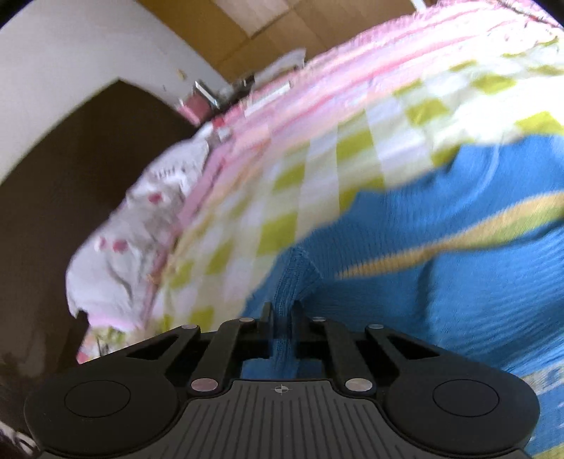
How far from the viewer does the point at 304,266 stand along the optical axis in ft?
0.522

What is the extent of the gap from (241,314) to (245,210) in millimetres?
202

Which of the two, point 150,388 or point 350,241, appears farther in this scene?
point 350,241

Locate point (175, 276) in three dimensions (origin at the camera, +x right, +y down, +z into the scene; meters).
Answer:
(-0.198, 0.060, 0.457)

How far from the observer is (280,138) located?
0.563 meters

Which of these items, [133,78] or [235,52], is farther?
[235,52]

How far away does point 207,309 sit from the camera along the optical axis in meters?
0.322

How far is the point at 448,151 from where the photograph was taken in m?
0.213

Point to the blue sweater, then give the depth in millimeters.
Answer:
(441, 282), 144 millimeters

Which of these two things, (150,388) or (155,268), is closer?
(150,388)

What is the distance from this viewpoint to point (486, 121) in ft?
0.627

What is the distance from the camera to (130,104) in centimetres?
100.9

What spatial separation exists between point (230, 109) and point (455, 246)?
4.176 ft

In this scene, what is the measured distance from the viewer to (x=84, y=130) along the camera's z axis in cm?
79.7

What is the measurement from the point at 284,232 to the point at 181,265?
254 mm

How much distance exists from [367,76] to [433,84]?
0.719 ft

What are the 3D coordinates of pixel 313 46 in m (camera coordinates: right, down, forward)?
(0.234, -1.505, 1.583)

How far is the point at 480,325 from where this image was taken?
0.378 ft
